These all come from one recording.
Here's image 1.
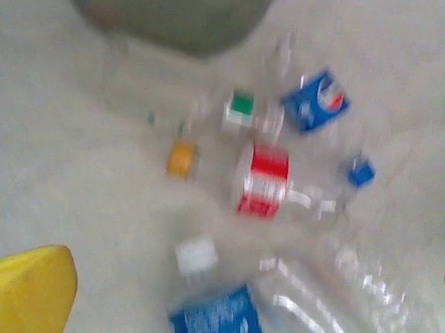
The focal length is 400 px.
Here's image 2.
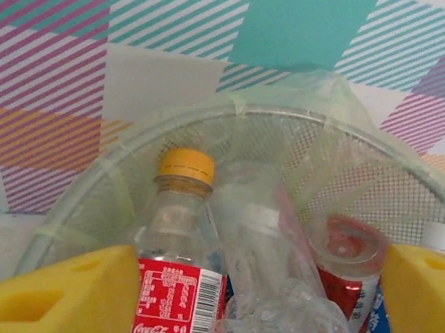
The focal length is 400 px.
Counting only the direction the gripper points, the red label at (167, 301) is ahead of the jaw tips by 4.6 cm.
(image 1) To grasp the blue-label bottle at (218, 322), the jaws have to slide left.
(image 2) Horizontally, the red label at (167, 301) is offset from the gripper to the left.
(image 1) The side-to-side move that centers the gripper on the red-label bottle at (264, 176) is 0.5 cm to the right.
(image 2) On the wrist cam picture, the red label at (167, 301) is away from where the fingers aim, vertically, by 6.9 cm down.
